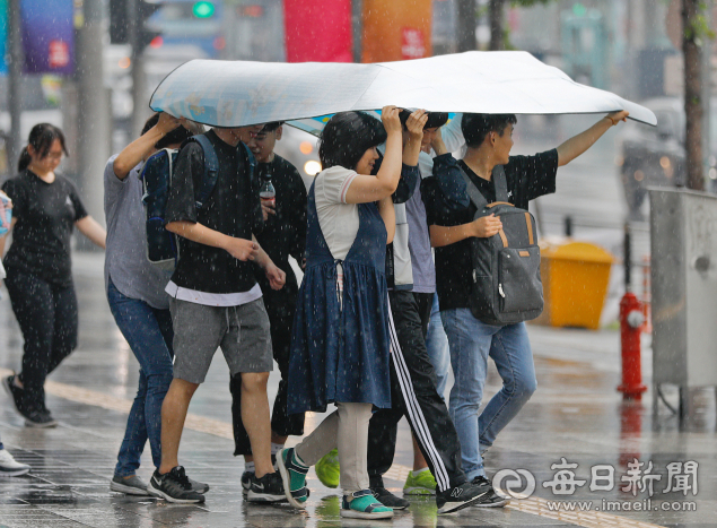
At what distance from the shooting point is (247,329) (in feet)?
35.8

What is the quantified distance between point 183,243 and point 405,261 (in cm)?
99

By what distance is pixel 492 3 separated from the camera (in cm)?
2819

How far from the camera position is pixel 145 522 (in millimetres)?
10102

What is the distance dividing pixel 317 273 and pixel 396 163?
2.03 feet

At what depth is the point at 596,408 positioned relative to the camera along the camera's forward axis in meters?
17.5

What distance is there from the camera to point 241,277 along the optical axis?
10.9m

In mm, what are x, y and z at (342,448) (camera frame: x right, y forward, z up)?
(-68, 10454, -787)

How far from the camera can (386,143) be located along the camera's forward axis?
10414 millimetres

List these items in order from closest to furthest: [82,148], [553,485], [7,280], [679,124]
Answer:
[553,485] → [7,280] → [82,148] → [679,124]

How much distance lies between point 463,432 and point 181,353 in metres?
1.39

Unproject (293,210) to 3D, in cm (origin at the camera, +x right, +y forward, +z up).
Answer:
(-31, 1161, 25)

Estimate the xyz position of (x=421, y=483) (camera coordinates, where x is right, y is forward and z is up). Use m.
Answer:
(0.31, 11.86, -1.06)

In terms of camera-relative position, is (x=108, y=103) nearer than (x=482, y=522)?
No

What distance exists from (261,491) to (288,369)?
22.8 inches

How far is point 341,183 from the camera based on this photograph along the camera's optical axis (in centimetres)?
1028

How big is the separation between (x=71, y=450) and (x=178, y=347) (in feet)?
10.4

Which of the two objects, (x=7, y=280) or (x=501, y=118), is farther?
(x=7, y=280)

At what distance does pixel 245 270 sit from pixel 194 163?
0.58 meters

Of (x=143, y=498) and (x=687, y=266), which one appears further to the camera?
(x=687, y=266)

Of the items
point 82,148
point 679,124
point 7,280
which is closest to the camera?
point 7,280

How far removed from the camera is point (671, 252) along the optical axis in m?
17.0

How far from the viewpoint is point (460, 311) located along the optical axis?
11250 millimetres
